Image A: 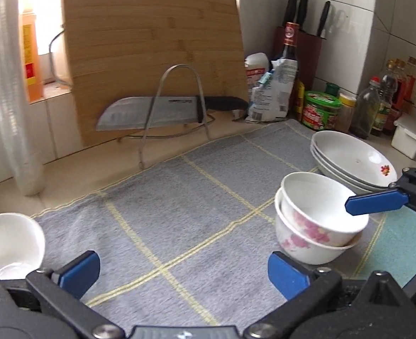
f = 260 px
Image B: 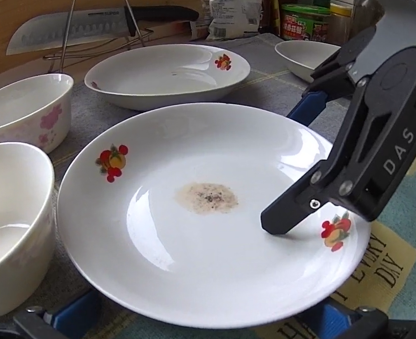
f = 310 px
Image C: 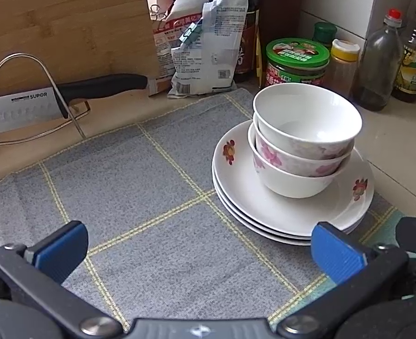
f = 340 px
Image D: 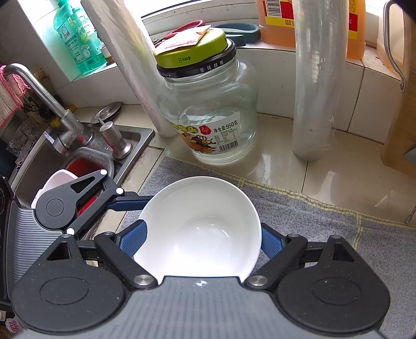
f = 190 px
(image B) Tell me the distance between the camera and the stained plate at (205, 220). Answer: 17.8 centimeters
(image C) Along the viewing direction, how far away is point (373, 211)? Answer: 37.7 centimeters
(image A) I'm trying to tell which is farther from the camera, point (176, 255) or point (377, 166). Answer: point (377, 166)
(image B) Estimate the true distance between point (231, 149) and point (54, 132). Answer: 14.3 centimeters
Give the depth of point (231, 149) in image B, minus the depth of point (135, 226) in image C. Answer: -12.4 centimeters
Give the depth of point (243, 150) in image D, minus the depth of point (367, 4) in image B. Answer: -28.4 centimeters
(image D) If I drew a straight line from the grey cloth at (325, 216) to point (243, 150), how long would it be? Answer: 12.5 centimeters
